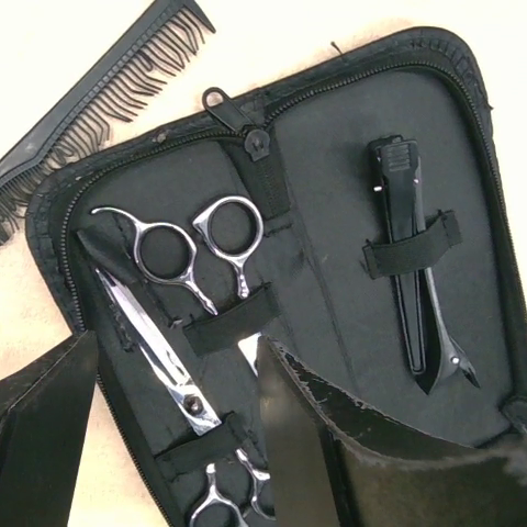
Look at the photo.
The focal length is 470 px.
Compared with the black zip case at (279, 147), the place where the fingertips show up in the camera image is lower.
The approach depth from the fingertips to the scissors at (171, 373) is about 1 inch.
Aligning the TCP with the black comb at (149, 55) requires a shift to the left.
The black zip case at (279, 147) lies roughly 4 inches from the fingertips.
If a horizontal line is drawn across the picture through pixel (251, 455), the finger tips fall above it.
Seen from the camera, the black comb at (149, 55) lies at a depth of 7 inches.
